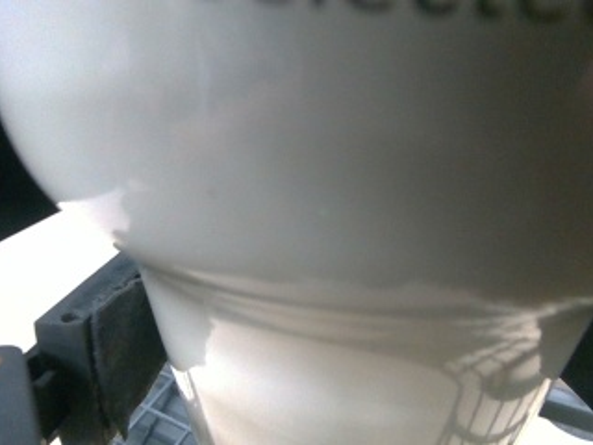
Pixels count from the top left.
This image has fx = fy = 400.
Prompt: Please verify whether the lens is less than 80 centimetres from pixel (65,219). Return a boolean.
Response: true

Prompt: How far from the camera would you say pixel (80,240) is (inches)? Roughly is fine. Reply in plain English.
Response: From the lens, pixel (80,240) is about 18 inches away.

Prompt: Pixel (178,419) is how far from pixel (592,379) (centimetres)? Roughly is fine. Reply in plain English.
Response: In the real scene, pixel (592,379) and pixel (178,419) are separated by 20 centimetres, point to point.

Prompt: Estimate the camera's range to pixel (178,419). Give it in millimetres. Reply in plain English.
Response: Pixel (178,419) has a depth from the camera of 218 millimetres.

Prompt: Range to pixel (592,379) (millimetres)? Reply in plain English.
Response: Seen from the camera, pixel (592,379) lies at a depth of 71 millimetres.

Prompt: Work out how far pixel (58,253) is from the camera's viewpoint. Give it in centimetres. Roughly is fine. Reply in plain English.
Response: The estimated depth of pixel (58,253) from the camera is 43 centimetres.

